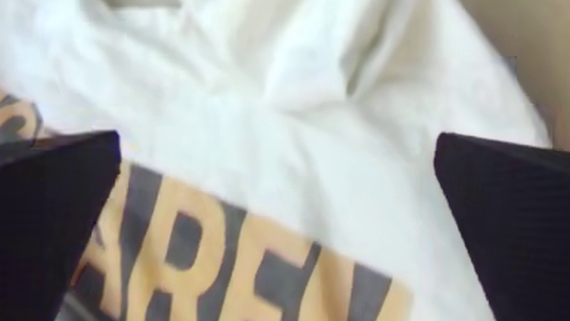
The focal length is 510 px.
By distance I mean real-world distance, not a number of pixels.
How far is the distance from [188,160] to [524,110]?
0.550ft

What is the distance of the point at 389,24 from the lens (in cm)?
20.8

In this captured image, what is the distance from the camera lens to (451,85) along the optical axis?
0.692 feet

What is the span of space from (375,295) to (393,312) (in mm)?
11

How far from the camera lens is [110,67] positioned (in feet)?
0.976

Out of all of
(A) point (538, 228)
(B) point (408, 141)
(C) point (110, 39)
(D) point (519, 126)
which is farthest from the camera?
(C) point (110, 39)

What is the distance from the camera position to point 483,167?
90 mm

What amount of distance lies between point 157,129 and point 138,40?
0.058 meters

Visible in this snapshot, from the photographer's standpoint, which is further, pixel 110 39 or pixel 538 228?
pixel 110 39

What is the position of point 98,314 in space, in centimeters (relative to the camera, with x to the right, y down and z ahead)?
(-11.2, 10.1, 29.3)

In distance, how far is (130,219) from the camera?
27.5 cm

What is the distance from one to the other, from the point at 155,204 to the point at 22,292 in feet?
0.651

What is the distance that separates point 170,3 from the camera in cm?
29.9

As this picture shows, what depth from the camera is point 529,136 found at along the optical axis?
0.196 m

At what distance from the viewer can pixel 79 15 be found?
303 millimetres

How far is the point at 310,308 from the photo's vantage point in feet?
0.752

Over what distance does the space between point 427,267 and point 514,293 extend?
0.128 metres

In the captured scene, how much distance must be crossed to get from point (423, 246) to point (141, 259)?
15.1 cm

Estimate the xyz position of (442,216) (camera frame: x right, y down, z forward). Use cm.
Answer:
(6.5, 2.6, 20.8)

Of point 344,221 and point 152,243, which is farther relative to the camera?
point 152,243

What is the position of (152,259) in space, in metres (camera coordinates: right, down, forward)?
(-0.071, 0.057, 0.270)

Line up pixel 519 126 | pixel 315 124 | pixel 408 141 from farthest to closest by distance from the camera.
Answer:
pixel 315 124
pixel 408 141
pixel 519 126

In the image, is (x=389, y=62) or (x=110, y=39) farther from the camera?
(x=110, y=39)
